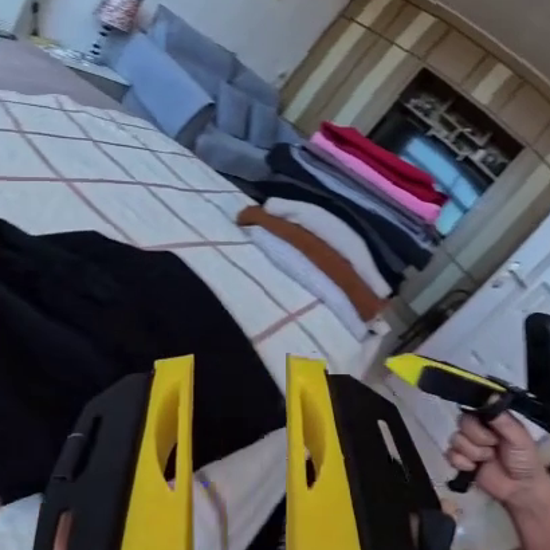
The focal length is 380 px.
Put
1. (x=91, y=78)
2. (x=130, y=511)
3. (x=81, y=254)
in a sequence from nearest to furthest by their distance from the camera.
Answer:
1. (x=130, y=511)
2. (x=81, y=254)
3. (x=91, y=78)

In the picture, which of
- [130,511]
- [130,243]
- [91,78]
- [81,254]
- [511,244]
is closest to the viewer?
[130,511]

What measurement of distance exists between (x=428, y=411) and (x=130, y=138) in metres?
2.276

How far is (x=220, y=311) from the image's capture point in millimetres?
481

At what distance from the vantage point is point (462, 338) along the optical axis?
83.48 inches

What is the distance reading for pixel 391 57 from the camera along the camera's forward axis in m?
3.671

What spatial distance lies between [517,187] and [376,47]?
198.5cm

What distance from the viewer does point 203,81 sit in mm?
2637

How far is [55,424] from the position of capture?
0.219 m

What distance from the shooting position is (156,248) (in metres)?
0.538

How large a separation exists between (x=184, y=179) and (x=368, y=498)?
913 millimetres

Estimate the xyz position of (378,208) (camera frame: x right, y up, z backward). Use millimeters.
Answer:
(194, 128, -704)

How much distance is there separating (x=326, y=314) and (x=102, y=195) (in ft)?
1.532

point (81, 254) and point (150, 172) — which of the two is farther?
point (150, 172)

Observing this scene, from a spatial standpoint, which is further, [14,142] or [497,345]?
[497,345]

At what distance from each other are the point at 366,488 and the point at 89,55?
2.705 metres

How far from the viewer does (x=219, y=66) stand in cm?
276.7

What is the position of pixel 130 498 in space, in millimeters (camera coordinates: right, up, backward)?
(-29, -45, -64)

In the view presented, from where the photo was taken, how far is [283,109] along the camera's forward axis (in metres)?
4.160

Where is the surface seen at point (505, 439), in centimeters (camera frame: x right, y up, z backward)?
(22.2, -13.9, -29.8)

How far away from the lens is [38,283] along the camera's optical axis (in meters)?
0.321

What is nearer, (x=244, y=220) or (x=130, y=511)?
(x=130, y=511)

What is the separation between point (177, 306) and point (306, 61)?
432.8cm
